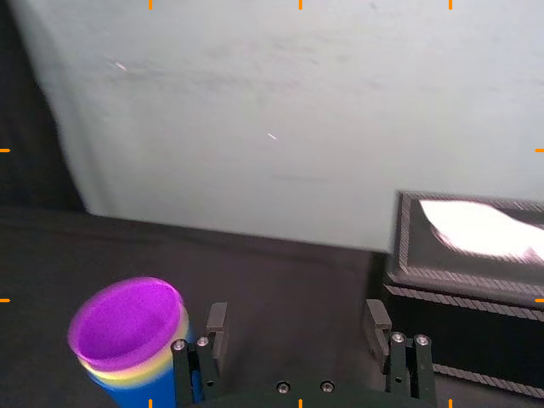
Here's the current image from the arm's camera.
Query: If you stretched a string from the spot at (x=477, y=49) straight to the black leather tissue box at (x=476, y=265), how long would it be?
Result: Roughly 391 mm in a straight line.
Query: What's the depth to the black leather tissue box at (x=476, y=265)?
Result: The black leather tissue box at (x=476, y=265) sits about 231 mm away.
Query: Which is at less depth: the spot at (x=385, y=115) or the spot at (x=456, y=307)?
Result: The spot at (x=456, y=307), I think.
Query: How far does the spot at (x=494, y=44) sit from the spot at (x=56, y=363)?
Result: approx 649 mm
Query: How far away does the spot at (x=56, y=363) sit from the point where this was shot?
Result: Around 300 mm.
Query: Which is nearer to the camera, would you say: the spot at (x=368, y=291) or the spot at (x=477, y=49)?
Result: The spot at (x=368, y=291) is the nearer one.
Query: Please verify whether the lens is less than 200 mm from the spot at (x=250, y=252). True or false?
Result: False.
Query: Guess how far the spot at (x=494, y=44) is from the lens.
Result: Close to 465 mm.
